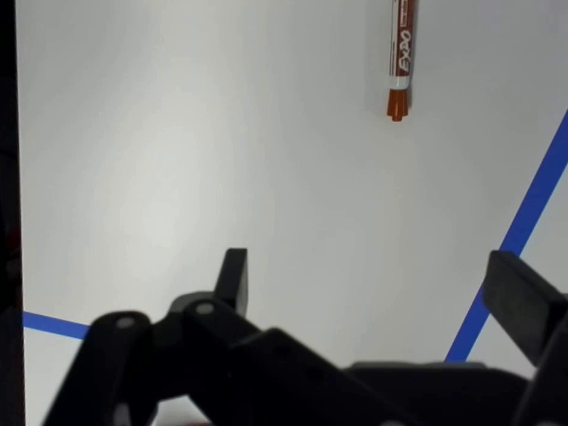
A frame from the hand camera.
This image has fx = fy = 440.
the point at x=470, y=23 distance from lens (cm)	38.1
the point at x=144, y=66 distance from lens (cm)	40.4
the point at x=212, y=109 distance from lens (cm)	41.9
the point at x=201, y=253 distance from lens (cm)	48.7
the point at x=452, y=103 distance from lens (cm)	41.0
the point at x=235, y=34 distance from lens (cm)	39.1
